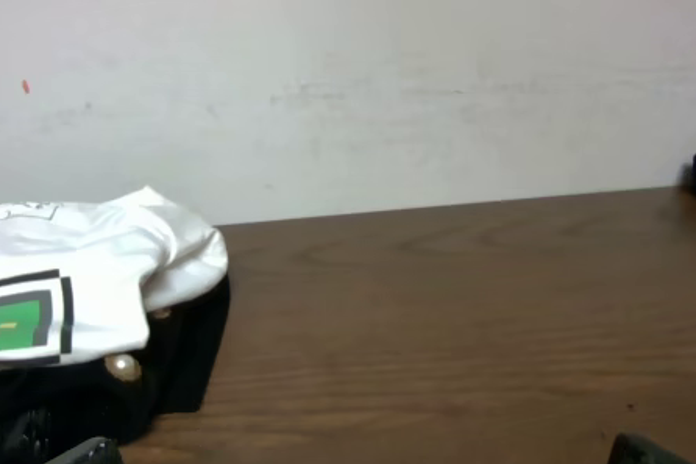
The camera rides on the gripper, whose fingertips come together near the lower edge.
1. Still short of the white garment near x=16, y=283 after the jaws advance 5 inches straight ahead?
yes
2. how far is the white garment off the gripper centerline, left or right? [inches] A rough figure will do.
left 8 inches
